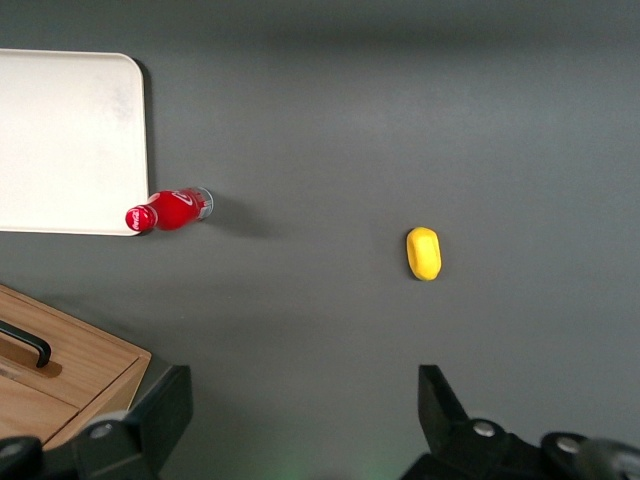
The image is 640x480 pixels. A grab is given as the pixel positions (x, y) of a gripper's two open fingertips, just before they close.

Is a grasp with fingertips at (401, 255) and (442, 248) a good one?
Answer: Yes

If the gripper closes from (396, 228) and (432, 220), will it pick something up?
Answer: No

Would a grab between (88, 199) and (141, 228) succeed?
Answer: No

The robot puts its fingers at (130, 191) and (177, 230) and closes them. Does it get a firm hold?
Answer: Yes

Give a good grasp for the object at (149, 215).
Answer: [[150, 193], [163, 233]]

